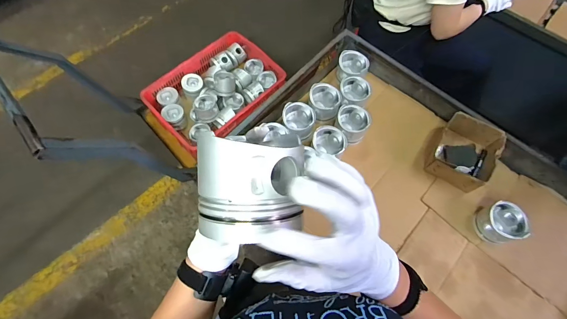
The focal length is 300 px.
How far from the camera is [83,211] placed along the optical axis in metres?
1.54

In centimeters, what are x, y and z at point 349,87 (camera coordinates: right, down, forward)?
(22.7, -24.7, 102.0)

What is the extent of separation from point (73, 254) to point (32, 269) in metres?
0.26

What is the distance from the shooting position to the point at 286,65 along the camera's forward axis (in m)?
2.54

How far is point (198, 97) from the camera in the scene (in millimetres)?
1373

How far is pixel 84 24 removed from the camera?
1995mm

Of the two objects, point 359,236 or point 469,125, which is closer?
point 359,236

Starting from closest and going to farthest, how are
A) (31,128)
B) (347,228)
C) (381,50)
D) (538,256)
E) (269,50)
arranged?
(347,228), (31,128), (538,256), (381,50), (269,50)

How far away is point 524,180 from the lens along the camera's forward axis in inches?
36.37

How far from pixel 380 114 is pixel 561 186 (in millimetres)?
569

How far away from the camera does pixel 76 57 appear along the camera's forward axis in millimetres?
1861

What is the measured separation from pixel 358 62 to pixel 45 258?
1.72 meters

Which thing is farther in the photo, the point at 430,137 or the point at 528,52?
the point at 528,52

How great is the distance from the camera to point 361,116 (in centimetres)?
93.1

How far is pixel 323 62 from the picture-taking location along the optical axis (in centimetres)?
107.5

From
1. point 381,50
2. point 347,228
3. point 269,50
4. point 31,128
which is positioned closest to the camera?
point 347,228

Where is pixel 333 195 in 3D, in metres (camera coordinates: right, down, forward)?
(0.039, 0.028, 0.232)

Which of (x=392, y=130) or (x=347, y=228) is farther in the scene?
(x=392, y=130)

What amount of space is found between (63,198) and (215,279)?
1.56 meters

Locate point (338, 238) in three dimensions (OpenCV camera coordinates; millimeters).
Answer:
(45, 64, 243)

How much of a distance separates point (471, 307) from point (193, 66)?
144.0 centimetres

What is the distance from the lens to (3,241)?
1.43 m

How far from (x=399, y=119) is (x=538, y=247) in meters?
0.53
